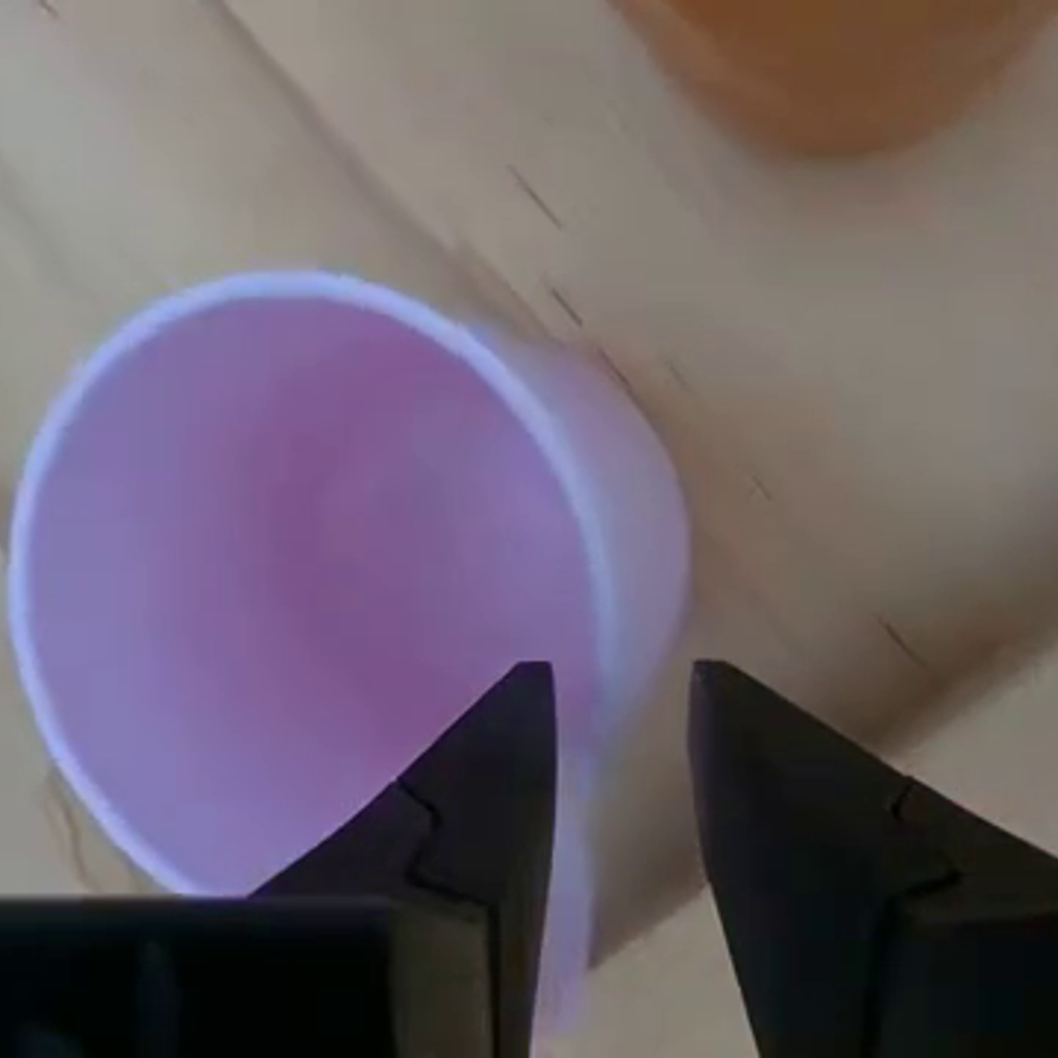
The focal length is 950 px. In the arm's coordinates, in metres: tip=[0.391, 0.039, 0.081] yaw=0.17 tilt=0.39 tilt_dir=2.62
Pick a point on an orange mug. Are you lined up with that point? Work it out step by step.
Orange mug: at (824, 74)
Where the gripper would land: (730, 579)
Offset right in the picture ≈ 0.015 m
Offset up in the picture ≈ 0.095 m
Picture right, in the arm's axes = (cos(yaw), sin(yaw)) = (cos(0.17), sin(0.17)) = (0.986, 0.169)
Picture up, in the arm's axes = (-sin(yaw), cos(yaw)) = (-0.169, 0.986)
Move = offset right × picture right + offset up × picture up = 0.015 × (0.986, 0.169) + 0.095 × (-0.169, 0.986) = (-0.001, 0.096) m
New position = tip + move = (0.391, 0.039) + (-0.001, 0.096) = (0.390, 0.135) m
Distance to move = √((-0.001)² + 0.096²) = 0.096 m
Lined up (within 0.02 m)? 0.096 ≥ 0.02, so no
